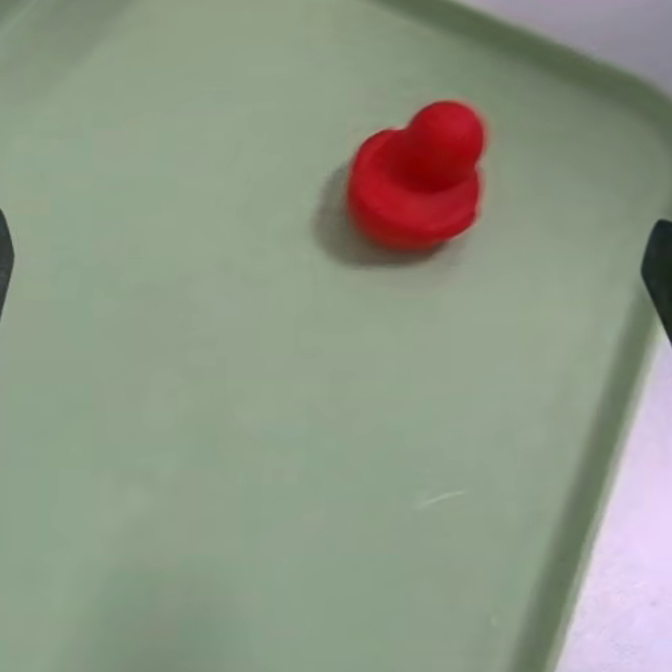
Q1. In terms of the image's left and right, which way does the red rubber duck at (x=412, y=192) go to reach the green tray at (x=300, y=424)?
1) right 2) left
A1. 2

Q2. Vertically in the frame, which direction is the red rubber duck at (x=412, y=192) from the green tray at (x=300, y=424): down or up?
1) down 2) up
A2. 2

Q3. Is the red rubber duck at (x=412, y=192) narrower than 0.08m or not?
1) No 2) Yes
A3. 2

